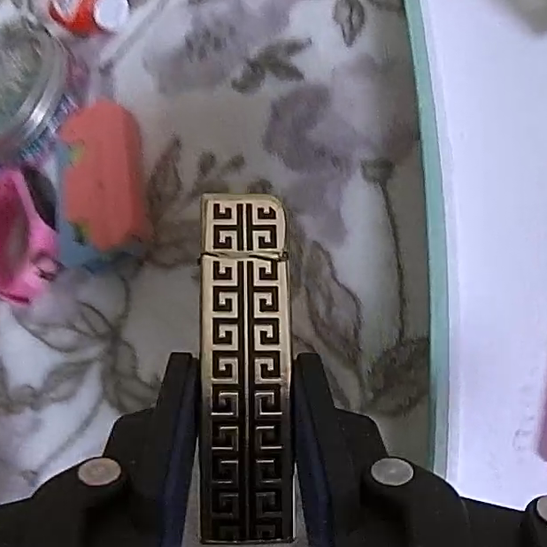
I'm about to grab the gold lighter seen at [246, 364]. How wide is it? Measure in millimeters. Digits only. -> 19
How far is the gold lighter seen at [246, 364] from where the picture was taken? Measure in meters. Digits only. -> 0.114
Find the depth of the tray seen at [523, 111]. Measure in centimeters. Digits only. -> 15.4
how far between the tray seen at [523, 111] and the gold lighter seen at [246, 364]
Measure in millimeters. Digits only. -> 118
